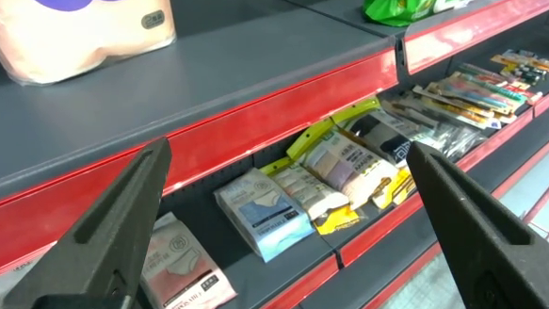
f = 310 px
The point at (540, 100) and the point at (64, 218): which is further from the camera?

the point at (540, 100)

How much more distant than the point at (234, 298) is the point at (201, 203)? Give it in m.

0.154 m

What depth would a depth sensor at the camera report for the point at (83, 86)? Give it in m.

0.272 m

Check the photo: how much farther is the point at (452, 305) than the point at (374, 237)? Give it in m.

0.362 m

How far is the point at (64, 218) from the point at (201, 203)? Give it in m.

0.495 m

